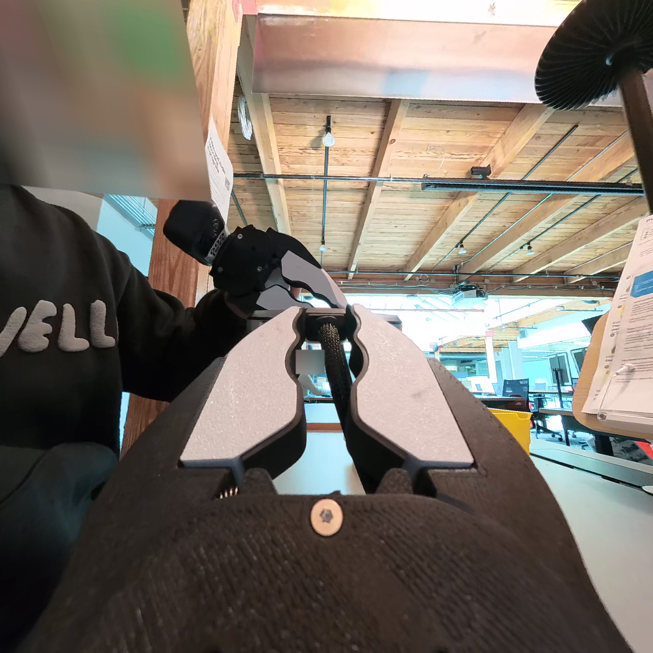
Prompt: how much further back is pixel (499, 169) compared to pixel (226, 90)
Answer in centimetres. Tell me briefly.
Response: Pixel (499, 169) sits 167 cm further back.

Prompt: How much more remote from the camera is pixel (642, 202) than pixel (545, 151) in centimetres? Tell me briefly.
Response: About 71 cm.

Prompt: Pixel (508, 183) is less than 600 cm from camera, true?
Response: Yes

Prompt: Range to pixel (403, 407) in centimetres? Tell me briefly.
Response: It's about 8 cm away.

